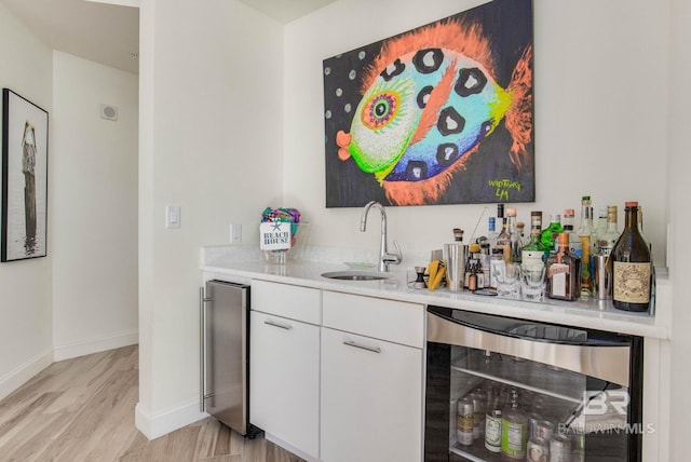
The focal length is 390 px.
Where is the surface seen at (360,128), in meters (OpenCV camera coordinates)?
(0.09, -0.60, 2.30)

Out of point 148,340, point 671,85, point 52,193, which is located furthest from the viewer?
point 52,193

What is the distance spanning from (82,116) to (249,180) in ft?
6.07

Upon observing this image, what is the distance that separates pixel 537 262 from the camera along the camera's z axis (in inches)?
50.0

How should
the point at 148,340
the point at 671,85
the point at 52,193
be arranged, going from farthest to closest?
the point at 52,193
the point at 148,340
the point at 671,85

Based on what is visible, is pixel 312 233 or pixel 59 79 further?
pixel 59 79

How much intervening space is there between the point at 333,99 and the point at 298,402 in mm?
1736

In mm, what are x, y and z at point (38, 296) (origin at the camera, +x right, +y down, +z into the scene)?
(-2316, 492, 2939)

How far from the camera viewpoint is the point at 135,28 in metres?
2.73

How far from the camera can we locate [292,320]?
179 cm

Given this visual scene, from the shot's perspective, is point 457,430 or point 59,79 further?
point 59,79

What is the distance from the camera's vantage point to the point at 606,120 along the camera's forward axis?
1.54 metres

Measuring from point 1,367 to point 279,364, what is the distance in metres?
2.03

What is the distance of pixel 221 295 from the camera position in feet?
6.88

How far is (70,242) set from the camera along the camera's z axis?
3.22m

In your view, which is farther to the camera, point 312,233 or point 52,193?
point 52,193

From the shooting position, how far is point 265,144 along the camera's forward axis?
2645 mm

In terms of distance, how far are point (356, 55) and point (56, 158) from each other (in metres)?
2.55

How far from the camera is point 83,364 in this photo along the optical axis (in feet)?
10.2

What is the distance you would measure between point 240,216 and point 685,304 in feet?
7.20

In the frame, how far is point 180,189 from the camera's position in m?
2.17

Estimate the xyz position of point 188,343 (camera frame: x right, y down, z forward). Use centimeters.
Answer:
(-89, 64, 220)

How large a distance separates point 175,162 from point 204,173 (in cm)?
18
